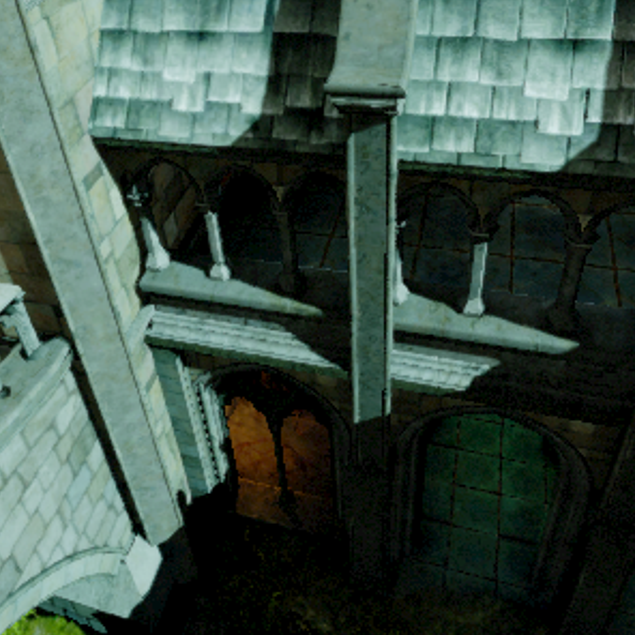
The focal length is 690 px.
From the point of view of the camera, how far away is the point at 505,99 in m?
6.47

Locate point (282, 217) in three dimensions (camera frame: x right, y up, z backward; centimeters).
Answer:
(-45, 122, -803)

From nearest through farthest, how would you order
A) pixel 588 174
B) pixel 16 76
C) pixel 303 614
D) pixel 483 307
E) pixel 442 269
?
pixel 16 76, pixel 588 174, pixel 483 307, pixel 442 269, pixel 303 614

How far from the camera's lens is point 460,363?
8.84 meters

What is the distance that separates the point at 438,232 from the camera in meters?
11.0

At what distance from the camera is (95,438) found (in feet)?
30.8

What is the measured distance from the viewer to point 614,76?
20.5ft

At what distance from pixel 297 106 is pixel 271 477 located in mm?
8492

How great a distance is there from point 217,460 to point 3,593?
15.2 feet

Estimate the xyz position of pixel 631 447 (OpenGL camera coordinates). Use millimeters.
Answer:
(3612, -1414, -8836)

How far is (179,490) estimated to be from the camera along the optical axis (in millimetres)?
12159

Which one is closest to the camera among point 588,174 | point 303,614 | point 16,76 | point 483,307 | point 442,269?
point 16,76

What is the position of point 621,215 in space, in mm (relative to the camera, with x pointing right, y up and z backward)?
(4658, 1684, -11138)

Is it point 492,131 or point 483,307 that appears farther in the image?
point 483,307

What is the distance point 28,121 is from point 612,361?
6600 mm

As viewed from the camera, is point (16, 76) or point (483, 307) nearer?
point (16, 76)

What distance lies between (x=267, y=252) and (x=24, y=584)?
5550mm

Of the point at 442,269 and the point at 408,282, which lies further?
the point at 442,269

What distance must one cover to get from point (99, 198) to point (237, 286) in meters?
2.11

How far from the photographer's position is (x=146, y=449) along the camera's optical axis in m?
9.67

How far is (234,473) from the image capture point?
12.8 meters

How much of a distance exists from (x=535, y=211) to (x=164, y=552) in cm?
796

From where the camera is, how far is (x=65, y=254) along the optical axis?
7005 mm
